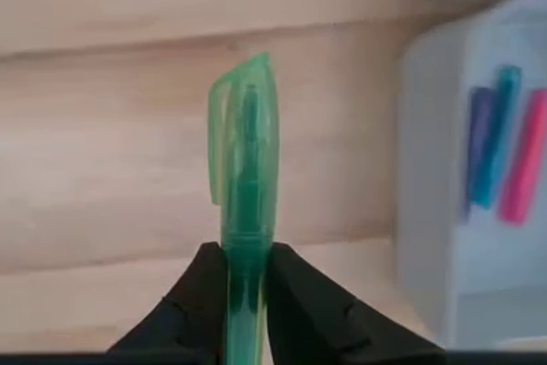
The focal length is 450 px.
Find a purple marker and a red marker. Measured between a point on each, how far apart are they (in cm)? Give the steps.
Purple marker: pixel (483, 95), depth: about 26.6 cm
Red marker: pixel (520, 191), depth: about 28.2 cm
Difference in the image plane: about 6.7 cm
Depth difference = 28.2 - 26.6 = 1.6 cm
Total distance = sqrt(difference in the image plane^2 + depth difference^2) = sqrt(6.7^2 + 1.6^2) = 6.9 cm
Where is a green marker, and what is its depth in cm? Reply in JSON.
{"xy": [241, 146], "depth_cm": 8.9}
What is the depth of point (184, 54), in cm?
25.8
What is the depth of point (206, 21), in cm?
25.4
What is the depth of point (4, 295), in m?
0.299
